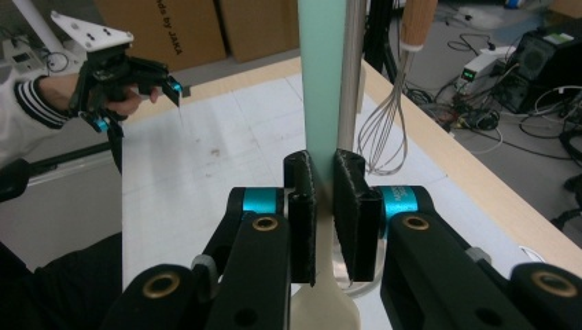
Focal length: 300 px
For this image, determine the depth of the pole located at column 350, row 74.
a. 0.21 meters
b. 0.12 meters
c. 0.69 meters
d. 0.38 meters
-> a.
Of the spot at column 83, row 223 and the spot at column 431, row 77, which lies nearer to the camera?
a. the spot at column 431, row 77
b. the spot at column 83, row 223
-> b.
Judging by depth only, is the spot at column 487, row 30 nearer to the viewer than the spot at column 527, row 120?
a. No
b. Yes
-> a.
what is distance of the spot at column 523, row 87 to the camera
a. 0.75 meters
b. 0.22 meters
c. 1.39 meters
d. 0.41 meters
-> c.
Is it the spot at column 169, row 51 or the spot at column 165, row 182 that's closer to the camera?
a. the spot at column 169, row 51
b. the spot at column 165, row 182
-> b.
